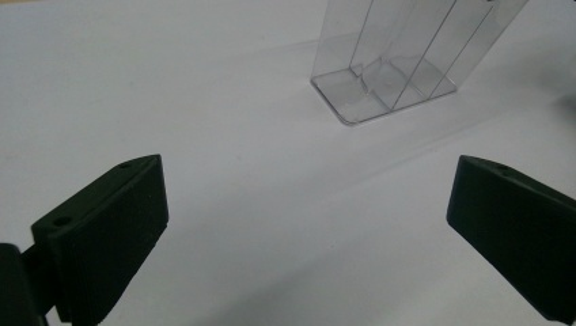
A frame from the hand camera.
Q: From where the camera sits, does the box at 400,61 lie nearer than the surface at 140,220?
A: nope
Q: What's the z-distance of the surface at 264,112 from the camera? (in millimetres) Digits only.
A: 219
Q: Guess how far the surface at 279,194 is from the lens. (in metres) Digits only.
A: 0.180
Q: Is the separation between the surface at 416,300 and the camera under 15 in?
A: yep
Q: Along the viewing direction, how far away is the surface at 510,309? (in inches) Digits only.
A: 6.2
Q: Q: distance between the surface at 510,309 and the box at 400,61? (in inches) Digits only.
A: 6.1
